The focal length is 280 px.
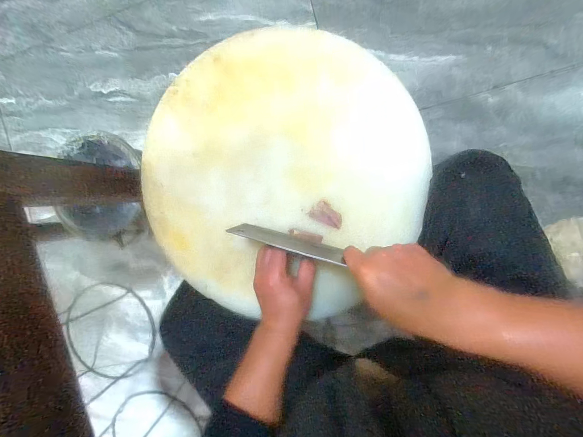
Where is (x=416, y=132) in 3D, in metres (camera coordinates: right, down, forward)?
(0.196, -0.135, 0.432)

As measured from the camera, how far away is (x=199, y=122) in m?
0.483

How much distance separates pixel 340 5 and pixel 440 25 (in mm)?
329

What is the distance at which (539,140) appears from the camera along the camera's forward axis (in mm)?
868

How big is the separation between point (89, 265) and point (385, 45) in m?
1.412

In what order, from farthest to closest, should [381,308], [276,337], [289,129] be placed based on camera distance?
[289,129], [276,337], [381,308]

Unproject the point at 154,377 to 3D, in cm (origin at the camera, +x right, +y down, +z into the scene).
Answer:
(-62.1, 72.1, 125.5)

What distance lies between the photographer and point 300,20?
3.096 ft

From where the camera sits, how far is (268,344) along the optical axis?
0.376 m

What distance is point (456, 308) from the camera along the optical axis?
26.2cm

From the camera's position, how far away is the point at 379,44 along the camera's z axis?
93.8 cm

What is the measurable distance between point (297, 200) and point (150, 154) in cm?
26.5

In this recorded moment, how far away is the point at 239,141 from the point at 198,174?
9.2cm

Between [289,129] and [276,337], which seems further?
[289,129]

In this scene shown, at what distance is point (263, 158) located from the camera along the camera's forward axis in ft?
1.570

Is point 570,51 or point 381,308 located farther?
point 570,51

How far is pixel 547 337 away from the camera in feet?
0.755

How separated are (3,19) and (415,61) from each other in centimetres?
168.2

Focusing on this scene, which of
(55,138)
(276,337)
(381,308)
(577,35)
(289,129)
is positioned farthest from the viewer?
(55,138)

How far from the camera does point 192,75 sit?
47.5 cm

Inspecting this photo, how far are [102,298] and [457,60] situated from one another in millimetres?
1590

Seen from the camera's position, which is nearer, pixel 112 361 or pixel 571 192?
pixel 571 192

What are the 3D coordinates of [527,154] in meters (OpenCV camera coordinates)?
(0.752, -0.203, 0.879)
